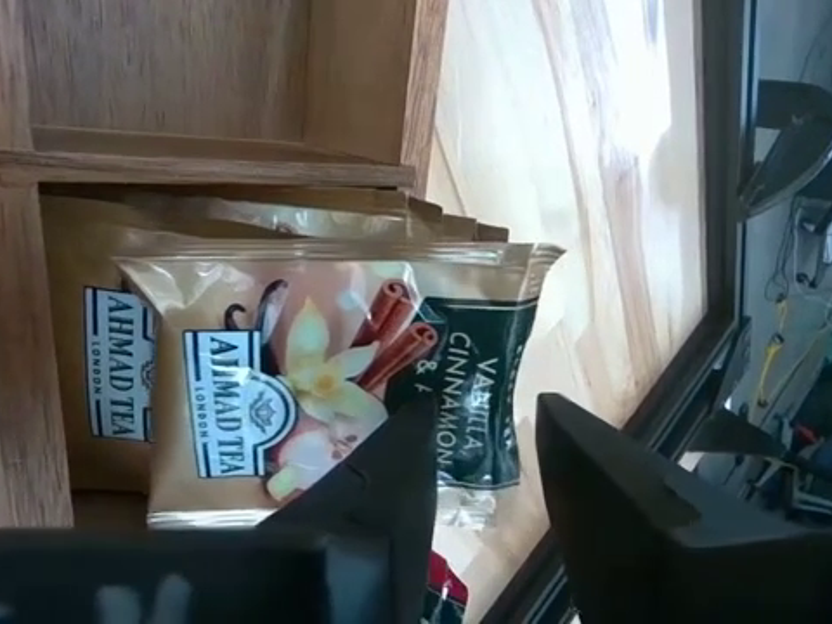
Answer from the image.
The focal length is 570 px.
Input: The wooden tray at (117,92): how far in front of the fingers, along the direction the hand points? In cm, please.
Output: 2.7 cm
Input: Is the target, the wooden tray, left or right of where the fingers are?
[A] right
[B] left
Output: B
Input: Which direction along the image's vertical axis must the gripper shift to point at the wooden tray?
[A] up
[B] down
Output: A
